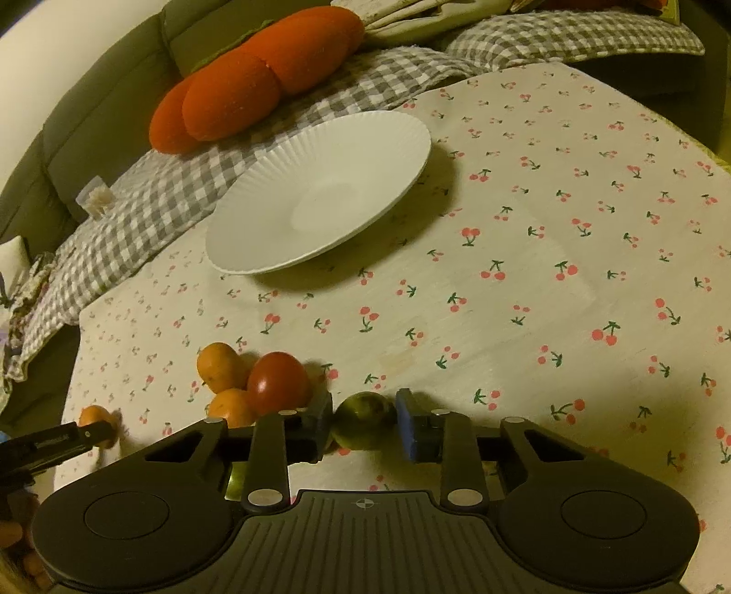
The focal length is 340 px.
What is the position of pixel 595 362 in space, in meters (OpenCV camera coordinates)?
(0.112, 0.023, 0.138)

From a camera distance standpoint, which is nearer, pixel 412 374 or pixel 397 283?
pixel 412 374

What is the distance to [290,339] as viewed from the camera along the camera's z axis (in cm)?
22.4

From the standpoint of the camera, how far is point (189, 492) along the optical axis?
2.10 inches

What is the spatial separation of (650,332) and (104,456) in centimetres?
43.9

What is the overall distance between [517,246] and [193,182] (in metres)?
0.39

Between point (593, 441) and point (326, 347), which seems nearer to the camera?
point (593, 441)

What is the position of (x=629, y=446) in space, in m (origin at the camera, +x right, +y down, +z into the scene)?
(0.117, 0.058, 0.110)

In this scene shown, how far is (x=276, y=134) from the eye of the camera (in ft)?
1.18

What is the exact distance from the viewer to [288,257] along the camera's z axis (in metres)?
0.24

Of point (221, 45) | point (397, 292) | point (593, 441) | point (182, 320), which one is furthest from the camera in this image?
point (221, 45)

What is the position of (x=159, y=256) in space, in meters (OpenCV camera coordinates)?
(-0.280, -0.081, 0.393)

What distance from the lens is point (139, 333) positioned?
0.32m

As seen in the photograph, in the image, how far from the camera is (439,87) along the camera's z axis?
1.057 feet

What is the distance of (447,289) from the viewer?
0.20 metres

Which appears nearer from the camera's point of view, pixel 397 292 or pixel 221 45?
pixel 397 292

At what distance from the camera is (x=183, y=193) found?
37.5 cm

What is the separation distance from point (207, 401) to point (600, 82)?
480 mm

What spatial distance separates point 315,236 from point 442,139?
0.16 m

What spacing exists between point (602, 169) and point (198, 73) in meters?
0.48

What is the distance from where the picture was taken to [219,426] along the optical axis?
0.09m

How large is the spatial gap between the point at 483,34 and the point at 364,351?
0.49 meters

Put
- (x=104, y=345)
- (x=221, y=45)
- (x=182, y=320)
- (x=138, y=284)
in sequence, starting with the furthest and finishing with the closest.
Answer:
1. (x=221, y=45)
2. (x=138, y=284)
3. (x=104, y=345)
4. (x=182, y=320)
